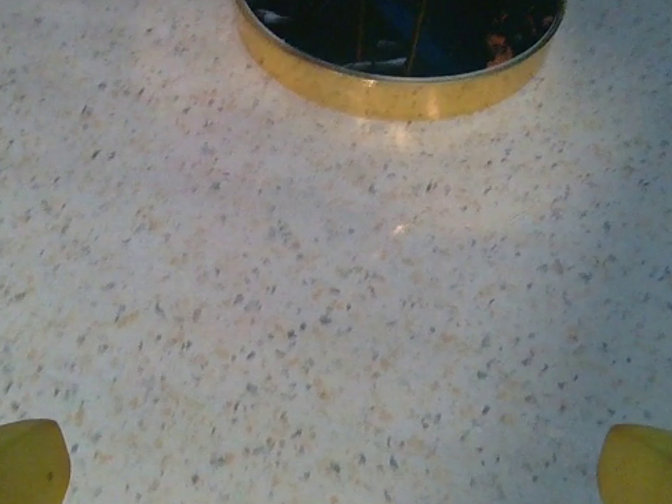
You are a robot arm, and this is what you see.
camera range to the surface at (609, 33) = 26.7 cm
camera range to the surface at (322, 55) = 22.3 cm
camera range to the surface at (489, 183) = 21.3 cm
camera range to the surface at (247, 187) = 20.7 cm
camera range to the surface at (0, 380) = 16.5 cm
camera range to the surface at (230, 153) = 21.6 cm
